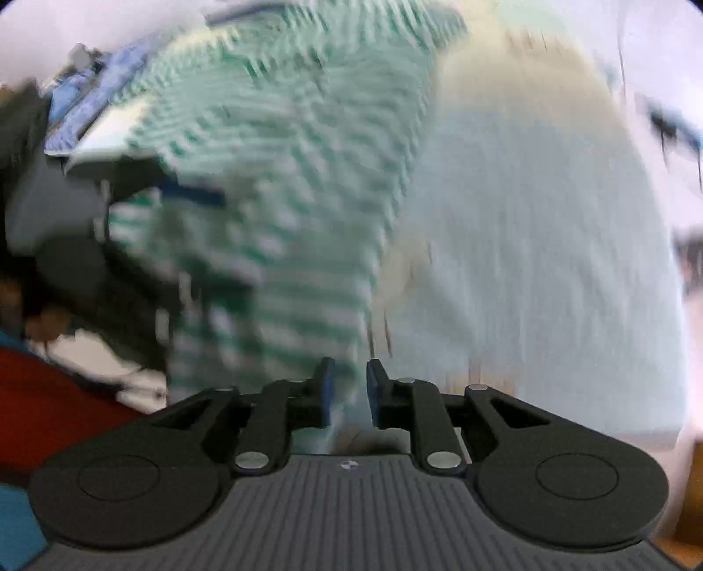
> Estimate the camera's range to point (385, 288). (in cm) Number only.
18.8
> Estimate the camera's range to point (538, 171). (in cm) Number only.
21.2
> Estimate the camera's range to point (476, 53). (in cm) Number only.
29.5
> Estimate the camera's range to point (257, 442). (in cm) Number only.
6.1
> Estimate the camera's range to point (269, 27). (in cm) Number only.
35.1
